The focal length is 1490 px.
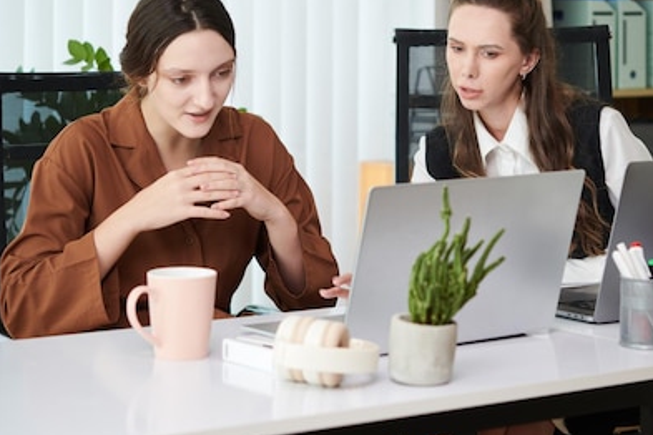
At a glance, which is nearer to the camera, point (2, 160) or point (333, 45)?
point (2, 160)

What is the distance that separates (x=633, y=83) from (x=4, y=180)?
7.57 feet

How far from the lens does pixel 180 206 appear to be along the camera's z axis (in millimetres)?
2143

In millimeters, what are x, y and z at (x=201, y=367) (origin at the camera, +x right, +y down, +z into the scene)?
(-150, 181, 1811)

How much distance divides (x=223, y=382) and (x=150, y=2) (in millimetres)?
842

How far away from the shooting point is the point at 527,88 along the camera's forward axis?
280 centimetres

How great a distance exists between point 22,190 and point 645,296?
1232mm

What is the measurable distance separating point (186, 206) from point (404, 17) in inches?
93.9

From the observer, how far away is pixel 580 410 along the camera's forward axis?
178 cm

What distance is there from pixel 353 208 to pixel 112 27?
91 centimetres

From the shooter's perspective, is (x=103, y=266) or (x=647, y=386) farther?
(x=103, y=266)

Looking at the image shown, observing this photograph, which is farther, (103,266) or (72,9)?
(72,9)

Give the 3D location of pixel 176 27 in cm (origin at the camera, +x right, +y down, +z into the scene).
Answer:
(-23, -30, 233)

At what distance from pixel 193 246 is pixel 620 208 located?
0.71 metres

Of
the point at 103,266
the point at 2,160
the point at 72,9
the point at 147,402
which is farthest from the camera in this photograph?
the point at 72,9

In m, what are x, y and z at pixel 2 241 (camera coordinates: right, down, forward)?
(-0.57, 0.04, 2.64)

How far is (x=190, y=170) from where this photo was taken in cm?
216

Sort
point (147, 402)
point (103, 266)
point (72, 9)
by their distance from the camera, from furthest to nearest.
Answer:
point (72, 9) → point (103, 266) → point (147, 402)

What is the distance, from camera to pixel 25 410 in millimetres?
1598

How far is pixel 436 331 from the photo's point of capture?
5.53 ft

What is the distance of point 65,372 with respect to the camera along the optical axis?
1798mm

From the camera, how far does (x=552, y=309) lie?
202 centimetres

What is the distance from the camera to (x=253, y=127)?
2.54 m
